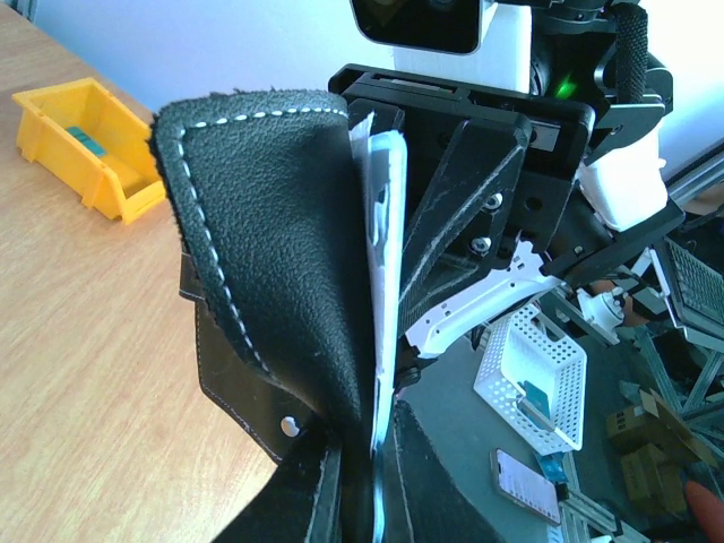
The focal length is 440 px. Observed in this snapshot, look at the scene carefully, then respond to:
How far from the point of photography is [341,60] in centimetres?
69.6

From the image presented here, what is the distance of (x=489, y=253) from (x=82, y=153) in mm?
529

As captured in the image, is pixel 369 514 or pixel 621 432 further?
pixel 621 432

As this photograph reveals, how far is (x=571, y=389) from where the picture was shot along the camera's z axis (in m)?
0.937

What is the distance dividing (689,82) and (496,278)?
44.2 centimetres

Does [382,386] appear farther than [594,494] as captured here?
No

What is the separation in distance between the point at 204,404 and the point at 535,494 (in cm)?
59.2

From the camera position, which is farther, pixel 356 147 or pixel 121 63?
pixel 121 63

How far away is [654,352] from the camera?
3568 millimetres

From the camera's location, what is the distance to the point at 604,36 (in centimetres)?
21.8

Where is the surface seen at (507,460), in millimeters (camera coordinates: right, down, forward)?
(259, 335, 765)

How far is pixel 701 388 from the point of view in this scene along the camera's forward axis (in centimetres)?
322.4

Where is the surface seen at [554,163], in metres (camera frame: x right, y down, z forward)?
(0.072, -0.039, 0.162)

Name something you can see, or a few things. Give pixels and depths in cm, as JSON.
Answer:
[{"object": "holder", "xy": [260, 249], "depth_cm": 6.4}]

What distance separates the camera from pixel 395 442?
7.0cm

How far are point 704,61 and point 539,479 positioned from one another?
712 millimetres

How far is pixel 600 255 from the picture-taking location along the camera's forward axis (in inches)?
17.49

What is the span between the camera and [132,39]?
0.725 m
